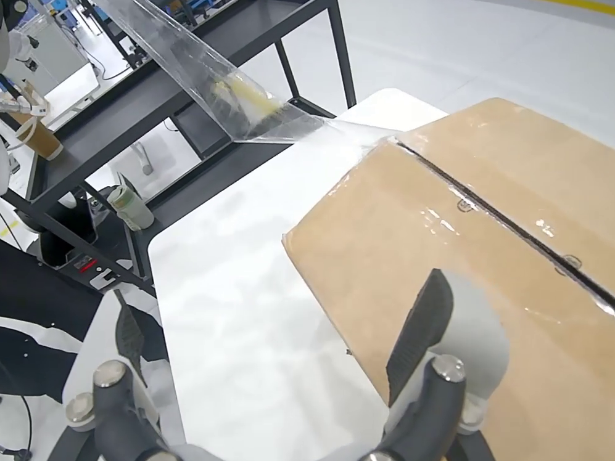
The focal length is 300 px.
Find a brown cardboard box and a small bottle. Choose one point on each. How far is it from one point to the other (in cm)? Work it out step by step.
Brown cardboard box: pixel (515, 212), depth ≈ 19.5 cm
Small bottle: pixel (129, 208), depth ≈ 84.6 cm
Gap in the image plane ≈ 60.3 cm
Depth gap = 84.6 − 19.5 = 65.1 cm
Straight-line distance = √(gap in the image plane² + depth gap²) = √(60.3² + 65.1²) = 88.7 cm
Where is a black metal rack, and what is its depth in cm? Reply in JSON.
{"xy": [243, 39], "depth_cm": 63.1}
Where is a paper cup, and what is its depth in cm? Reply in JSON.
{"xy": [43, 140], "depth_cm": 64.3}
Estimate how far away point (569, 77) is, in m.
1.20
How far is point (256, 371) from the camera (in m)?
0.38
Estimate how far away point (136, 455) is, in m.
0.06
